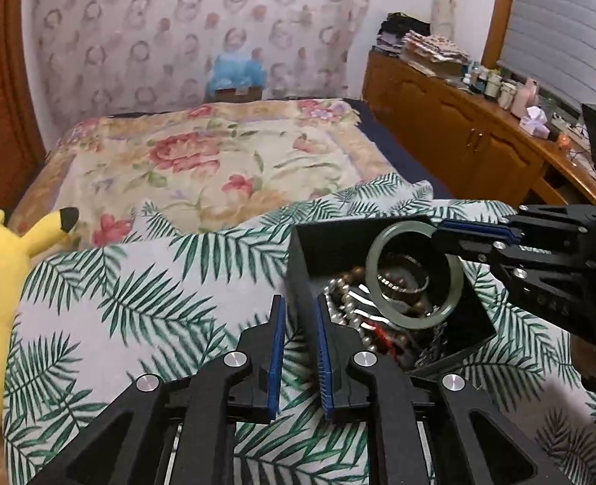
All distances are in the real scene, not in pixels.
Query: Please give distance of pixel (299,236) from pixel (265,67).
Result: about 189.4 centimetres
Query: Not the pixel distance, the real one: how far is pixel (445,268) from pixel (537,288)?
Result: about 12.3 centimetres
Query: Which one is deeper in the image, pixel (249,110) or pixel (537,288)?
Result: pixel (249,110)
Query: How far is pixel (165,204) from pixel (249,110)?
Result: about 67.8 centimetres
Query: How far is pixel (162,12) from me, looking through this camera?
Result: about 117.8 centimetres
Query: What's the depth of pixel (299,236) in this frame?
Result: about 22.0 centimetres
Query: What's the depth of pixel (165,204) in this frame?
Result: about 70.4 centimetres
